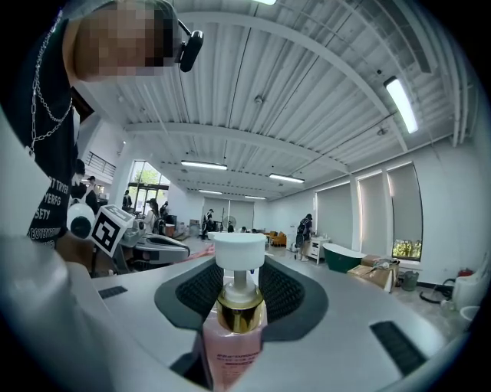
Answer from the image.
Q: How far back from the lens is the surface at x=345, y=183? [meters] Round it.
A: 3.0 m
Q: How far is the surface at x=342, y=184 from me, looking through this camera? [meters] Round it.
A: 3.1 m
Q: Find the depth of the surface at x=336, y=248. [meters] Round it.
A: 2.6 m
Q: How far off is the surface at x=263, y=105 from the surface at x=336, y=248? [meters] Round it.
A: 3.8 m
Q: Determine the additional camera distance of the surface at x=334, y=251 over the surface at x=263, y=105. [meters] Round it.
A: 1.0 m
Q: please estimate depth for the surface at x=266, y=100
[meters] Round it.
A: 1.3 m
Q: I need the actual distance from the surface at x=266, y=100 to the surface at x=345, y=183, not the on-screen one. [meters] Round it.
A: 3.5 m
